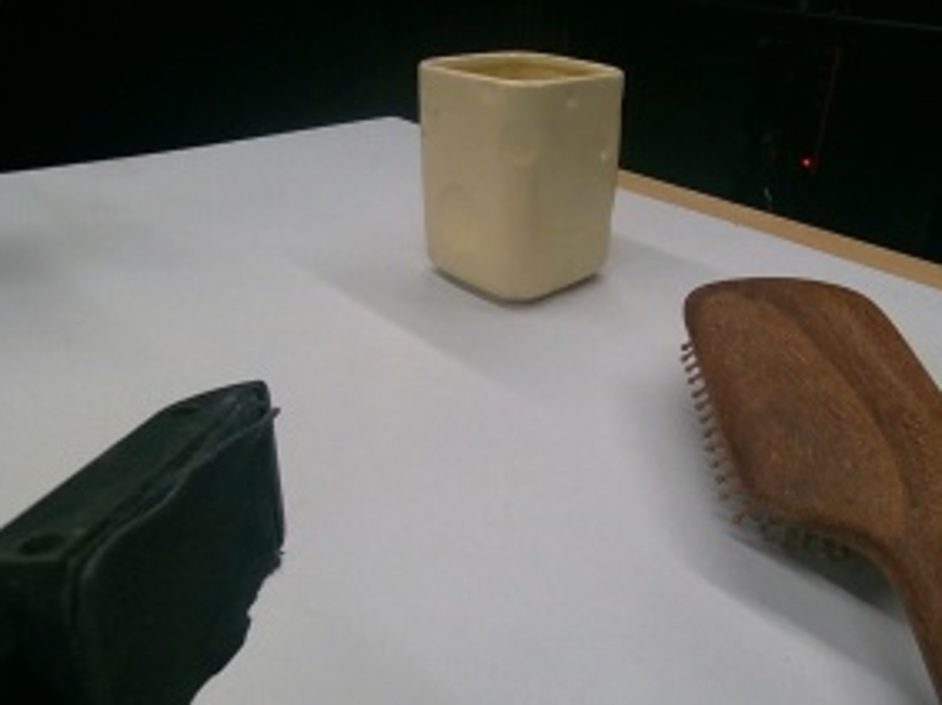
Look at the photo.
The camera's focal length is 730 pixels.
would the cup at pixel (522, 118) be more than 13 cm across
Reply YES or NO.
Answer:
NO
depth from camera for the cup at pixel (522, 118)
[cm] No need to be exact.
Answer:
32 cm
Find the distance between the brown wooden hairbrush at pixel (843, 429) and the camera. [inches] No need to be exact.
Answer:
9 in
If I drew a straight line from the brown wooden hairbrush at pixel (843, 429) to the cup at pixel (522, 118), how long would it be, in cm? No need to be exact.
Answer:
19 cm
